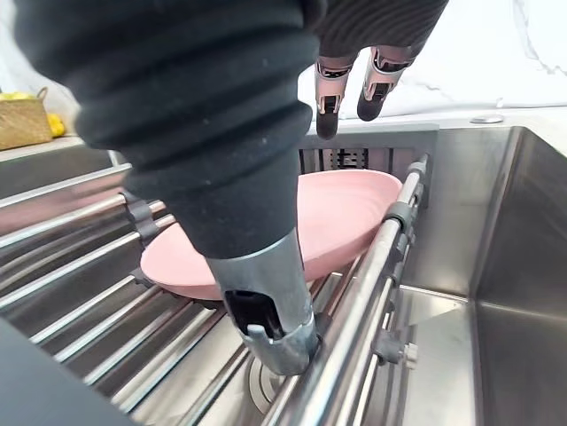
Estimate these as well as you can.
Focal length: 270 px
farther target (the surface at (371,276), the surface at (478,138)) = The surface at (478,138).
farther target (the surface at (439,87), the surface at (416,148)) = The surface at (439,87).
farther target (the surface at (543,324), the surface at (375,304)) = The surface at (543,324).
depth of the surface at (18,364) = 2.5in.
line length the surface at (439,87) to the surface at (371,276) = 15.1in.
